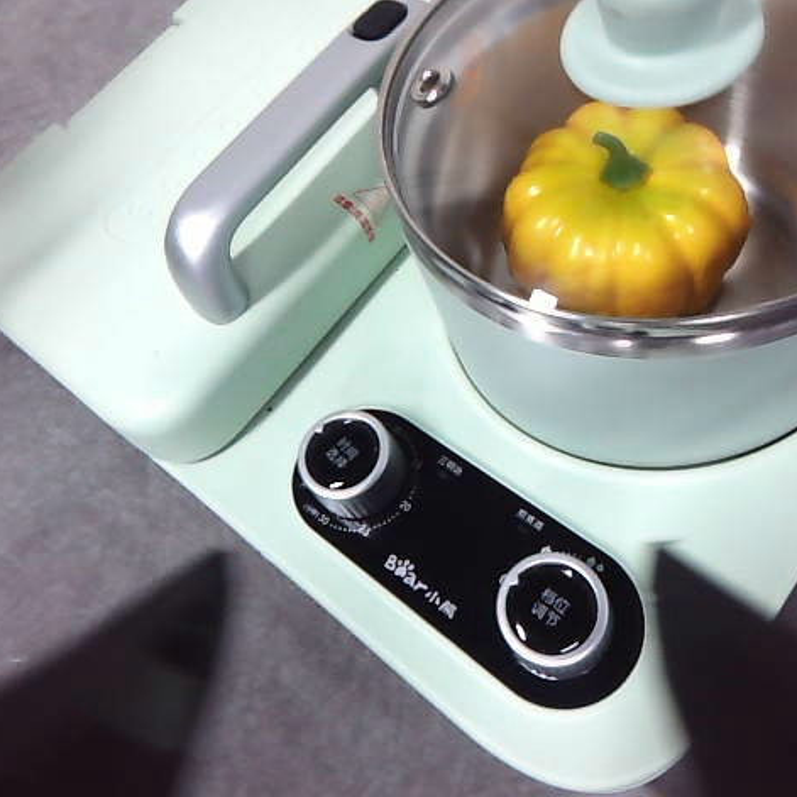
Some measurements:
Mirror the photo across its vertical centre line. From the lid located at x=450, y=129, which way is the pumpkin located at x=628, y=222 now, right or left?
left
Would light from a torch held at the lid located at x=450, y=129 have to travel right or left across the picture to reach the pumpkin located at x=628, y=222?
right
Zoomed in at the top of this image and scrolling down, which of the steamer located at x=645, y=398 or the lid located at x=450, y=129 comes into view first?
the lid
